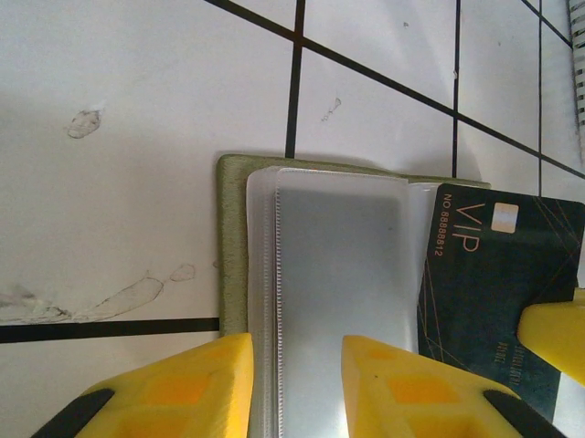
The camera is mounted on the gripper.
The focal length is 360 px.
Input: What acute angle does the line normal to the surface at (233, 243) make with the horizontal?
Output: About 86 deg
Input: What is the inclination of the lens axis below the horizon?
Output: About 56 deg
